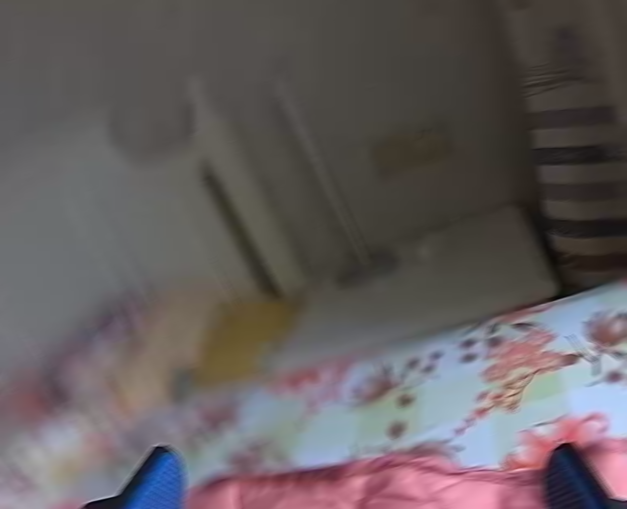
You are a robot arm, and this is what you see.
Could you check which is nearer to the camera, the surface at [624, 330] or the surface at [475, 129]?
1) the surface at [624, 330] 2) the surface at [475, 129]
1
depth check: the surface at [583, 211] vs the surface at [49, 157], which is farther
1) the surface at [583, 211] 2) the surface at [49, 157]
2
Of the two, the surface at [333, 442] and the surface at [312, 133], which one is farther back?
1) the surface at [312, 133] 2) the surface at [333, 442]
1
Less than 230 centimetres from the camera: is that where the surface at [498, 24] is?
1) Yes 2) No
1
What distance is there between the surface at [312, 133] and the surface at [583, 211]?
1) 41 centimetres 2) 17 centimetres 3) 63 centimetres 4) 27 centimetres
3
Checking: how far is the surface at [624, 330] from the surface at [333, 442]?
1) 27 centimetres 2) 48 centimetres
1
